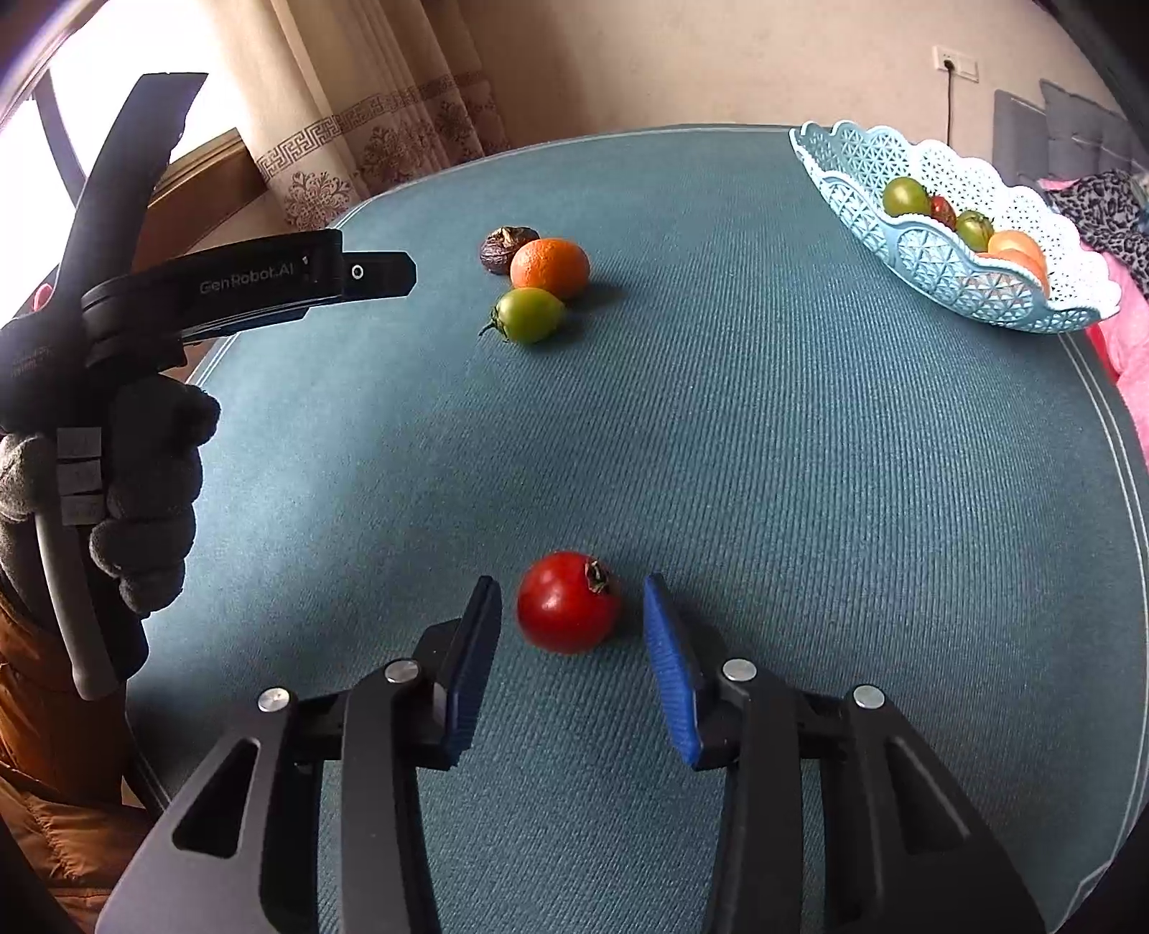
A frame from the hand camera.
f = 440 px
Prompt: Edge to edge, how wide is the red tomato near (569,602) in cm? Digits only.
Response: 2.8

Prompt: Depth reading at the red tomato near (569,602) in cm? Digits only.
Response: 10.9

